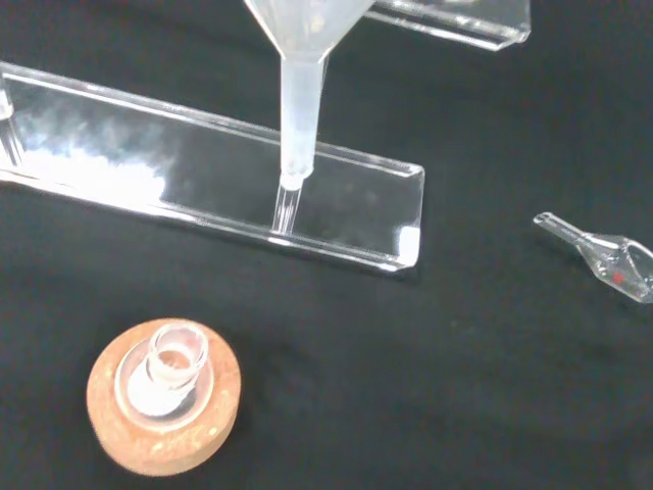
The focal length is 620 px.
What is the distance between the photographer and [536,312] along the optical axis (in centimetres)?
44.0

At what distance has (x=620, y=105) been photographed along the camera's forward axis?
1.948ft

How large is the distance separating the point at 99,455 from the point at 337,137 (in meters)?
0.29

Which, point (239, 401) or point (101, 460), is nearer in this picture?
point (101, 460)

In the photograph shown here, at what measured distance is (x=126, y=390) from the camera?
0.32 metres

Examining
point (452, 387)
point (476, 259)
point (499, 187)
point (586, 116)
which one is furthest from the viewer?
point (586, 116)

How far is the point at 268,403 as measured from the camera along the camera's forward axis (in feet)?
1.21

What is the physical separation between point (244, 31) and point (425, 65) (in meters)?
0.17

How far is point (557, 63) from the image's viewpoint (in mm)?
612

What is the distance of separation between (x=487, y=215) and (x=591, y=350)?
12.3 centimetres

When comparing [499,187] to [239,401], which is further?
[499,187]

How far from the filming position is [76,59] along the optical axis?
1.625 feet

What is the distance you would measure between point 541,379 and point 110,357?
0.27 metres

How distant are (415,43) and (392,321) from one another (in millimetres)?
300

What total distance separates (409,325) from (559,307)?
115mm

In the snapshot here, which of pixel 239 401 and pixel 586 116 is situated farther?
pixel 586 116

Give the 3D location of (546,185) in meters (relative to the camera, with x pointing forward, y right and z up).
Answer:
(0.514, 0.178, 0.050)

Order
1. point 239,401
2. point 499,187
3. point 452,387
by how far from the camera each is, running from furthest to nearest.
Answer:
1. point 499,187
2. point 452,387
3. point 239,401

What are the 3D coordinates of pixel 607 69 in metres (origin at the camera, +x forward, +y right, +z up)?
(0.623, 0.275, 0.174)

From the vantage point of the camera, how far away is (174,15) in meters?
0.55

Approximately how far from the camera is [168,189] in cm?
44.0

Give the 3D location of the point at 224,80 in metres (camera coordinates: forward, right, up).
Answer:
(0.514, -0.086, 0.137)

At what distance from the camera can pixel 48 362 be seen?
0.36m
